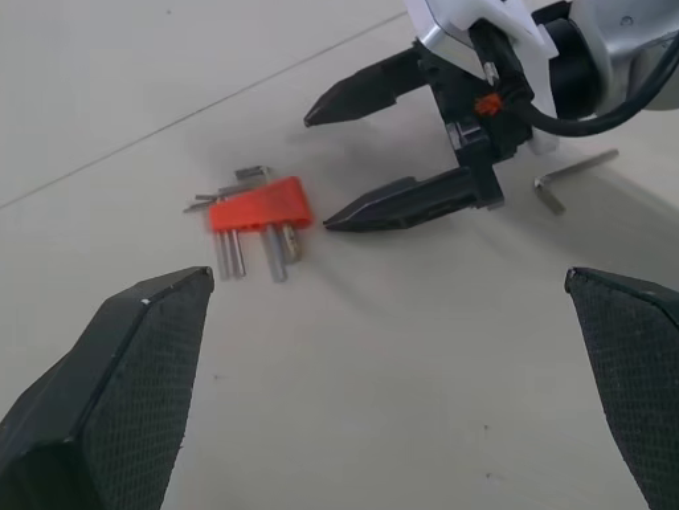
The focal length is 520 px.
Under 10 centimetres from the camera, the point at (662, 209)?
no
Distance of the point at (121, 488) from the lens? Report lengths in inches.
2.6 inches
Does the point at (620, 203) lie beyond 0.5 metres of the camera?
no
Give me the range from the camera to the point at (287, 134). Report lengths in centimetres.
29.3 centimetres
